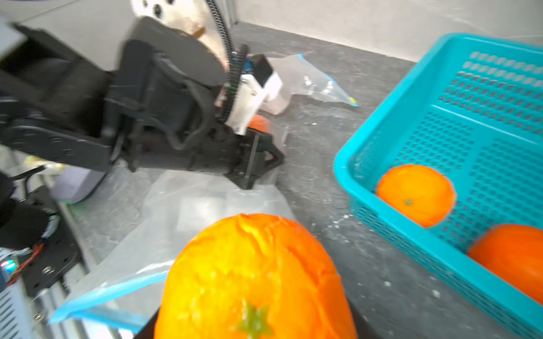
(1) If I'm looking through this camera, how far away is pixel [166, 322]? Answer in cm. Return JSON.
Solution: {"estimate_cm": 6.0}
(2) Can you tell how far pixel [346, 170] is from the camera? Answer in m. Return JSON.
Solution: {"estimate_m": 0.203}
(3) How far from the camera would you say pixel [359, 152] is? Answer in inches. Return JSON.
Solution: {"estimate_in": 8.7}
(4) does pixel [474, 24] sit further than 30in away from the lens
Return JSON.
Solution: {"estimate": false}
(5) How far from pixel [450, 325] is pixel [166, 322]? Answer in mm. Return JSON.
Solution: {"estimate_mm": 297}
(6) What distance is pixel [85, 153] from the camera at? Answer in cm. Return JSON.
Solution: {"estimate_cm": 14.0}
